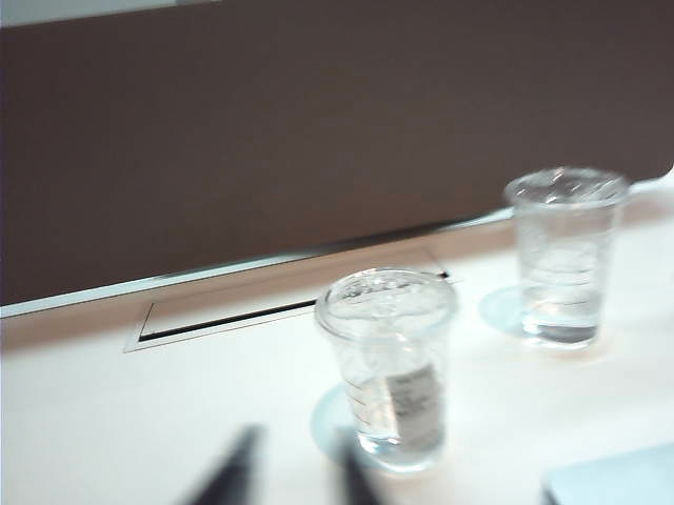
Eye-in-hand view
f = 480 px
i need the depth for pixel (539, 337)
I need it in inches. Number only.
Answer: 18.1
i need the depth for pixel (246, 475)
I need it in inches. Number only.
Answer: 3.3
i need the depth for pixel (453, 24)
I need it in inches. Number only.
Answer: 23.8
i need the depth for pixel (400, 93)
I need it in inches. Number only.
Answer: 24.8
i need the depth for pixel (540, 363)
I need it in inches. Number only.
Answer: 16.9
